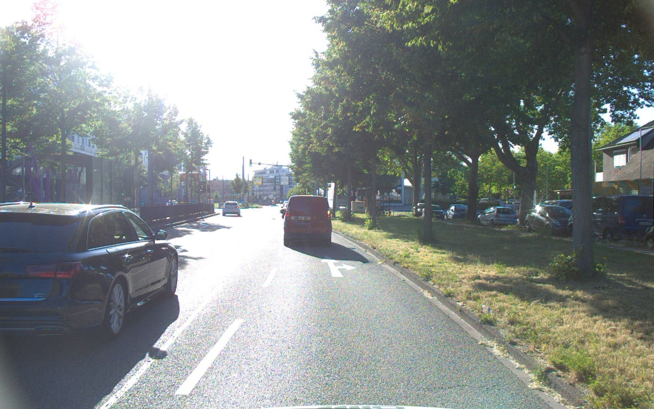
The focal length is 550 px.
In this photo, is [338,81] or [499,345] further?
[338,81]

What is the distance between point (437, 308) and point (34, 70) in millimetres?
16592

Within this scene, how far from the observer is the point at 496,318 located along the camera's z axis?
23.3 feet

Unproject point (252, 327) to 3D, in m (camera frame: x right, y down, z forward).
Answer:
(-1.03, 1.55, 7.09)

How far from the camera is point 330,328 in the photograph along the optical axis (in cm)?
712

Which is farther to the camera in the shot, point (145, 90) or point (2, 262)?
point (145, 90)

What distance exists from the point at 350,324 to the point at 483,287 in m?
3.16

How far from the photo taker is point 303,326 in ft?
23.7

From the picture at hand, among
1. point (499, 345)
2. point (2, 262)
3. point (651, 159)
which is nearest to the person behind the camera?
point (2, 262)

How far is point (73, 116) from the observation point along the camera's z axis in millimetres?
18917

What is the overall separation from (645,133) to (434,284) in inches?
1814

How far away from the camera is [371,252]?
18.5 m

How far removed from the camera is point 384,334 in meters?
6.89

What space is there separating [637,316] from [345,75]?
43.5 feet

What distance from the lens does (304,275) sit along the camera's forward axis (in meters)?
12.4

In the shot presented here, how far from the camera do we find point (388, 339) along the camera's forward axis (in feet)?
21.7

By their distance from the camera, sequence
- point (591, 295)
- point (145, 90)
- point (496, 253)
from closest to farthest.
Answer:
1. point (591, 295)
2. point (496, 253)
3. point (145, 90)

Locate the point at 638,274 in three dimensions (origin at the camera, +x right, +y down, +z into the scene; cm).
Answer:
(589, 134, 1057)

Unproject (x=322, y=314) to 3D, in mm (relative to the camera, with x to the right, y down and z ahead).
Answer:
(-140, 1581, 8033)

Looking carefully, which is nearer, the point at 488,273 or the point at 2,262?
the point at 2,262

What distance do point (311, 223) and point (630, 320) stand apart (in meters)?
13.2

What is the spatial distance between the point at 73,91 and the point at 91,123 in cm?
209

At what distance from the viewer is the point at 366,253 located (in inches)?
728
